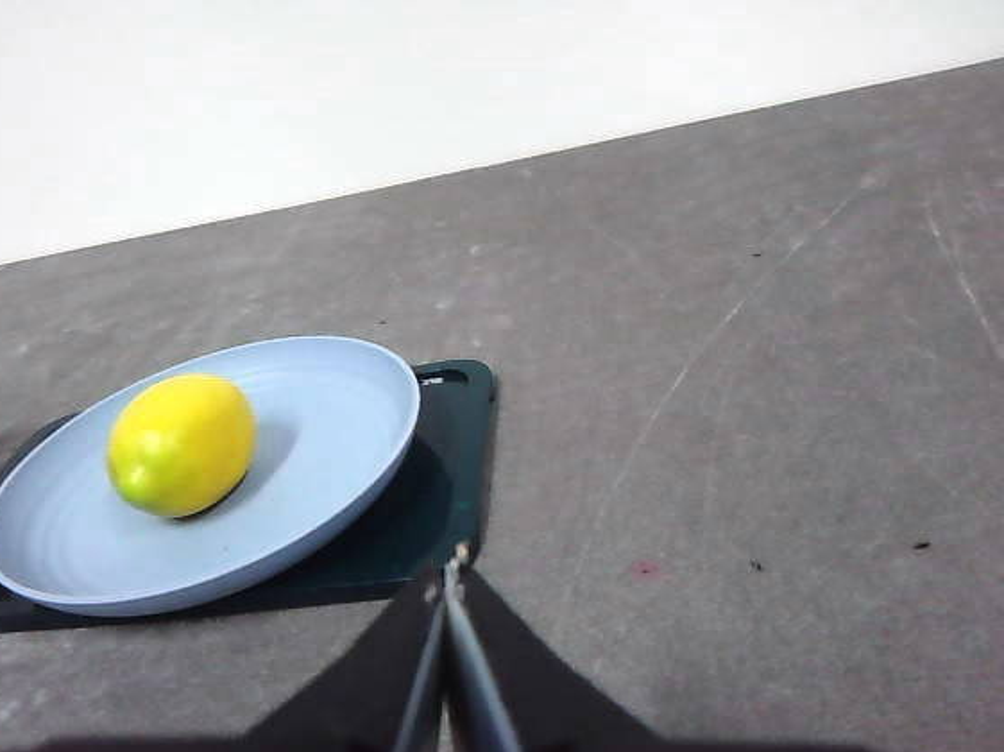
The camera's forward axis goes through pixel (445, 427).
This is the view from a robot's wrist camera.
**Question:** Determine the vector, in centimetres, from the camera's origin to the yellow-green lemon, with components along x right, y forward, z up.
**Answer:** (-10.7, 33.0, -0.8)

